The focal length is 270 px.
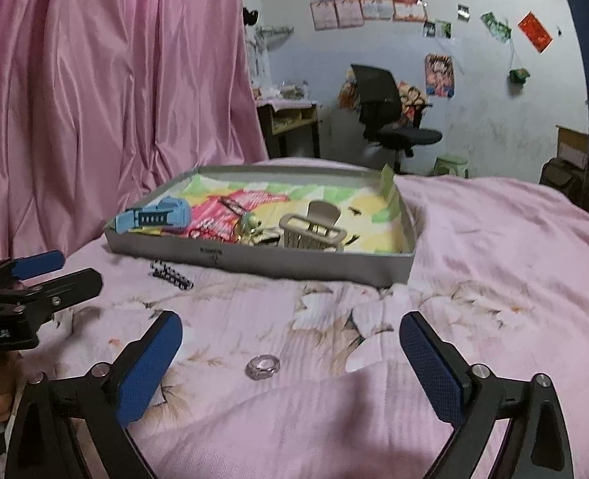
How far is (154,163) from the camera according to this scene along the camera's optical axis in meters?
0.814

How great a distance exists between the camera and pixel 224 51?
0.954m

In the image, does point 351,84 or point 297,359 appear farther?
point 351,84

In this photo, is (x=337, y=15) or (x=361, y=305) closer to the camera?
(x=361, y=305)

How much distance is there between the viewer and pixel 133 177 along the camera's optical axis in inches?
22.76

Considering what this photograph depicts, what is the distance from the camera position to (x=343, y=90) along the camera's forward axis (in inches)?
73.63

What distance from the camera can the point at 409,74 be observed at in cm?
164.6

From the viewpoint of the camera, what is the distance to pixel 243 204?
376 millimetres

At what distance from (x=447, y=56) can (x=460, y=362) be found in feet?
7.703

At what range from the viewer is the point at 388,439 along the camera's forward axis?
96mm

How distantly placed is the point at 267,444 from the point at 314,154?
2.204 meters

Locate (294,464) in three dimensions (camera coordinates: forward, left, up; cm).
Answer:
(8.4, -0.1, -9.8)

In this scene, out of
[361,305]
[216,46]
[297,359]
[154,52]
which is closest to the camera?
[297,359]

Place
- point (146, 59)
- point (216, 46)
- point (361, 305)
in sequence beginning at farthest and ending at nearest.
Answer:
point (216, 46)
point (146, 59)
point (361, 305)

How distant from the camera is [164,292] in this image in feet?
0.657

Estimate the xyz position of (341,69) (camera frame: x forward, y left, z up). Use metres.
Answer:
(1.786, -0.380, 1.356)

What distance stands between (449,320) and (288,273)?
0.457 ft

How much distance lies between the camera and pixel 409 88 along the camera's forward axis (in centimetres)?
170.2

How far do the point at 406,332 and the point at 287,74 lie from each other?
2.299 meters

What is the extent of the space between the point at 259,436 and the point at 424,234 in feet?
0.846

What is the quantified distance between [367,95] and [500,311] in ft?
5.704

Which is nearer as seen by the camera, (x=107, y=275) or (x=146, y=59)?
(x=107, y=275)

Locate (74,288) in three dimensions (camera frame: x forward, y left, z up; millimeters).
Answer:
(113, 128, -29)
